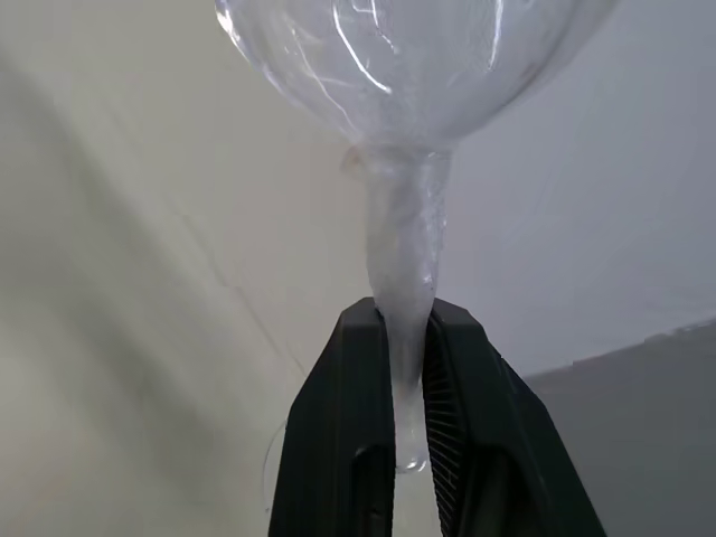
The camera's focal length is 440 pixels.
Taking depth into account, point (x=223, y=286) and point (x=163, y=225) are 0.049 m apart.
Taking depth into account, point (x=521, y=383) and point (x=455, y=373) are 0.011 m apart.
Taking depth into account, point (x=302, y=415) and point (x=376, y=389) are 0.011 m apart.
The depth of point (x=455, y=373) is 0.068 m.
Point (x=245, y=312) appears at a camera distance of 0.265 m.
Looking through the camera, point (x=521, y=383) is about 0.070 m away.
